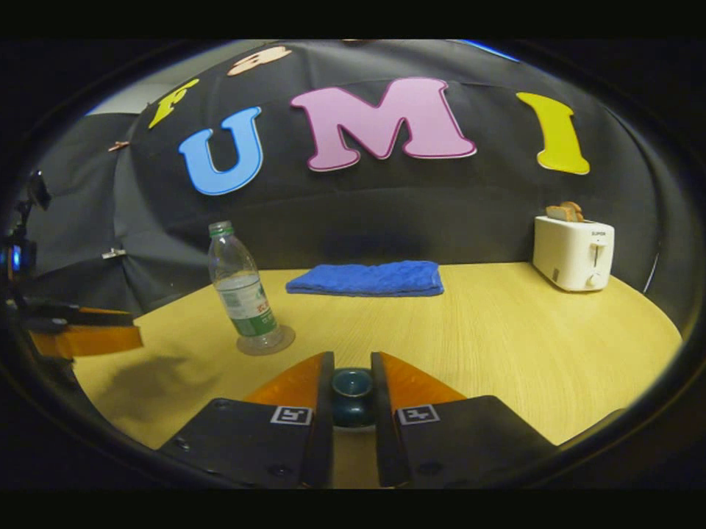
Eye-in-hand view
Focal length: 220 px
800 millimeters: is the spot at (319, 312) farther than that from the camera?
Nope
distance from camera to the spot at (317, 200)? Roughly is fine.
521 millimeters
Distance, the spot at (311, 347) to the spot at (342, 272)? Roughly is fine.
283 millimeters
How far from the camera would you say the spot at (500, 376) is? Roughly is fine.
169 millimeters
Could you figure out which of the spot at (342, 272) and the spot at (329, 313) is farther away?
The spot at (342, 272)
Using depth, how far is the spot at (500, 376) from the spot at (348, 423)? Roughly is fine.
189 millimeters
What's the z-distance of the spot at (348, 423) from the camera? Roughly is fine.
88 millimeters
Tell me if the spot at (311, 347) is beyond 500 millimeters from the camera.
Nope
